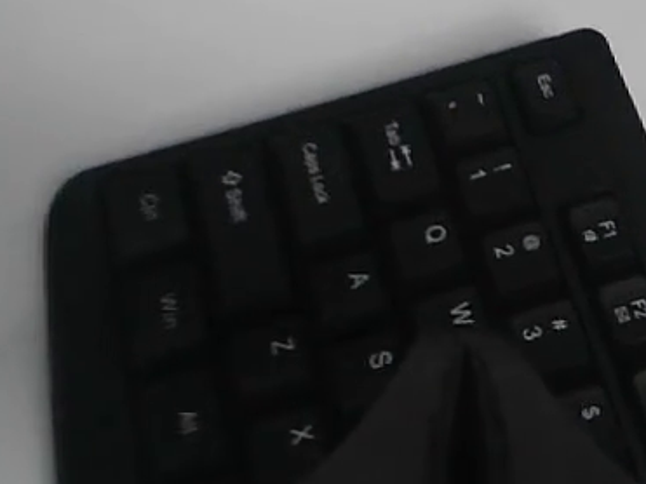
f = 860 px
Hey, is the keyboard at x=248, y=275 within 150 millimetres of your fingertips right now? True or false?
true
